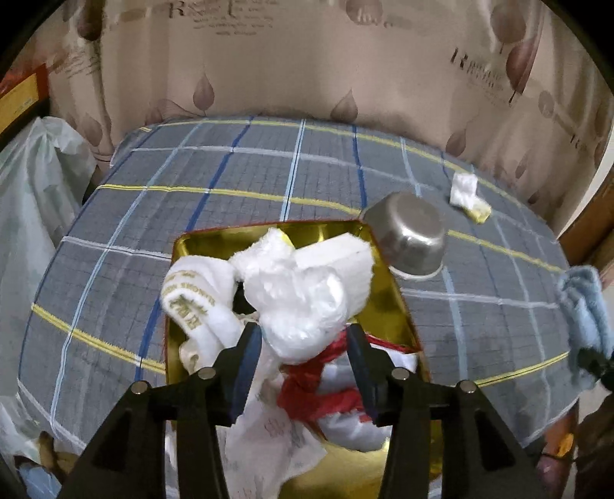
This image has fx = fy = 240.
Measured point to point, the surface at (107, 243) and the grey checked tablecloth at (238, 180) are 0.192 meters apart.
The estimated depth of the surface at (255, 399) from the camera is 0.122 meters.
Comparing how far the crumpled white plastic bag at (303, 296) and the gold tin at (395, 303) are from the camera, the farther is the gold tin.
The distance from the camera to the white-and-yellow cloth at (468, 196) is 0.321 meters.
From the lens, the grey checked tablecloth at (238, 180) is about 0.294 meters away.
Looking at the white printed sock at (192, 303) and the surface at (107, 243), the one further back is the surface at (107, 243).
Along the camera's viewing axis, the upturned steel bowl at (411, 234) is 0.233 meters out.
Along the camera's viewing axis, the surface at (289, 156) is 0.339 meters out.
